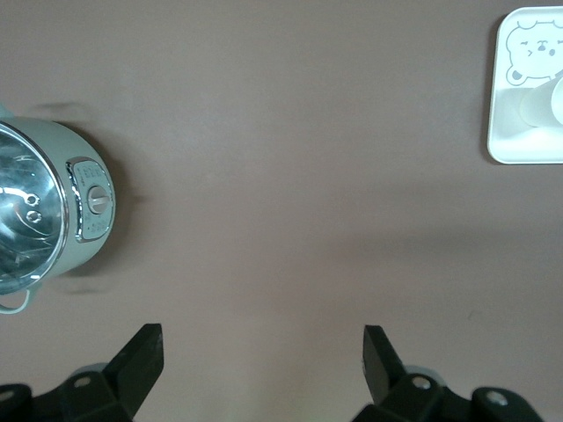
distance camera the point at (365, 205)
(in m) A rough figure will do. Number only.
0.55
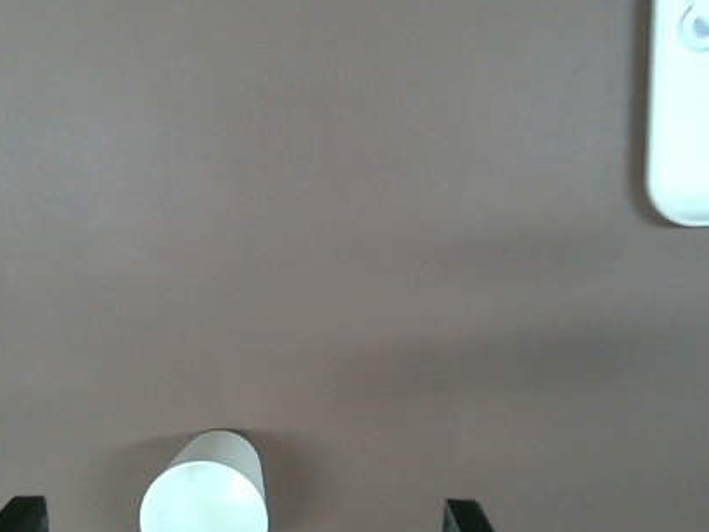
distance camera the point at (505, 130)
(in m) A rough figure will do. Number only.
0.47
